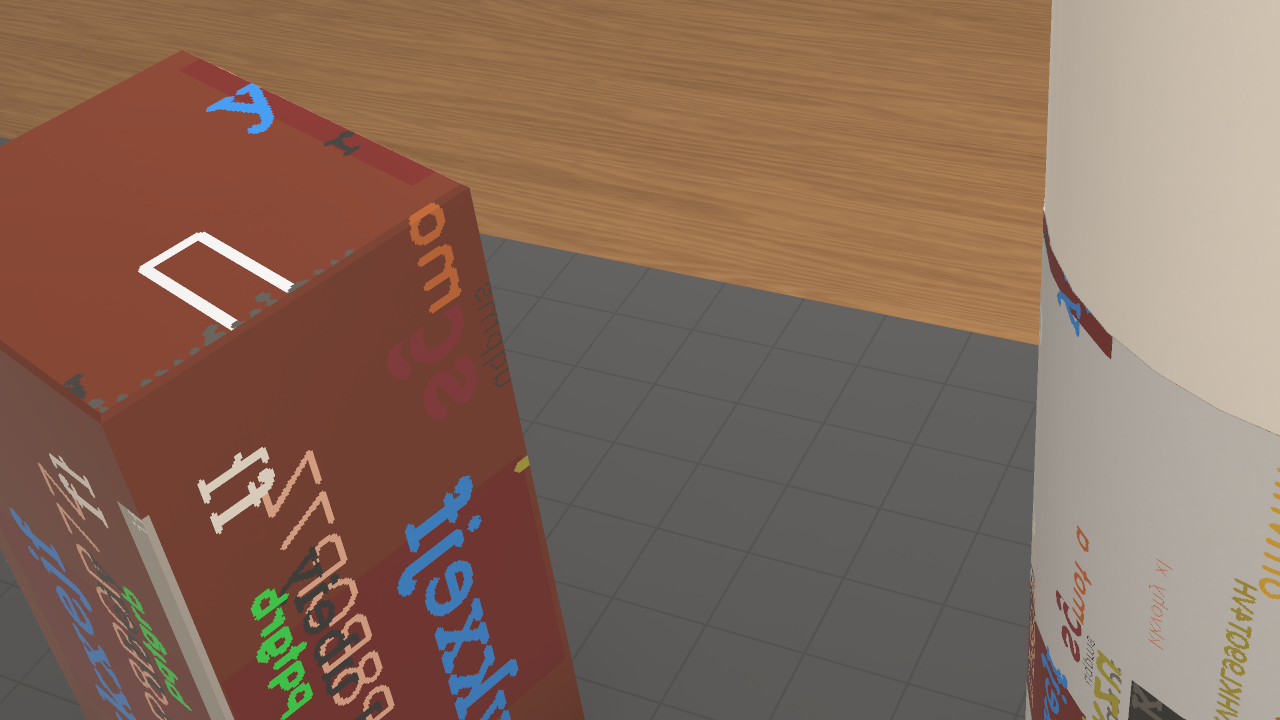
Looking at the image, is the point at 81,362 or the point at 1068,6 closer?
the point at 1068,6

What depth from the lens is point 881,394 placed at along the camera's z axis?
40.9 cm

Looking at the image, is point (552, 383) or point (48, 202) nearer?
point (48, 202)

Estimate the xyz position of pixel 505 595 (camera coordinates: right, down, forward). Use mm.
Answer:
(-23, 41, 301)

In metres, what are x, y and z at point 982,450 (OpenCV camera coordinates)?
(0.077, 0.020, 0.390)

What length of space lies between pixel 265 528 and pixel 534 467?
0.153 meters

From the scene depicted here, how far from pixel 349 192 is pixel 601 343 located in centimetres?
18.2

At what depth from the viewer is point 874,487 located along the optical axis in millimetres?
385

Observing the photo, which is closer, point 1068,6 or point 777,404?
point 1068,6

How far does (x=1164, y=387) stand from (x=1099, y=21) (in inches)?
1.47

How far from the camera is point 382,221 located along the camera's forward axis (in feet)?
0.824

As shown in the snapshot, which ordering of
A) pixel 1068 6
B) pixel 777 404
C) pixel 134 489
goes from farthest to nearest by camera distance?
1. pixel 777 404
2. pixel 134 489
3. pixel 1068 6

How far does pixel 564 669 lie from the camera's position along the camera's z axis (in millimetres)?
323

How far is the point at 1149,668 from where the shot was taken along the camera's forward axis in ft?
0.650

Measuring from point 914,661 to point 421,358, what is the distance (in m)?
0.135

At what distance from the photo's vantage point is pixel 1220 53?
0.482 feet

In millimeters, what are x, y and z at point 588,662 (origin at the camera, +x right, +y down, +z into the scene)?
(-11, 62, 356)

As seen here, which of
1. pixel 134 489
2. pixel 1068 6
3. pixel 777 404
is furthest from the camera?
pixel 777 404

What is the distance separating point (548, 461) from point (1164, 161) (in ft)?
0.848

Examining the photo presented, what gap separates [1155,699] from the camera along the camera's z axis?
0.200m

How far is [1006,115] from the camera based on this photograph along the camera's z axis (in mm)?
1663

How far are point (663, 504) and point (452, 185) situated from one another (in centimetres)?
14.9

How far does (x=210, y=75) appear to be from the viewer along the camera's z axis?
0.954 ft
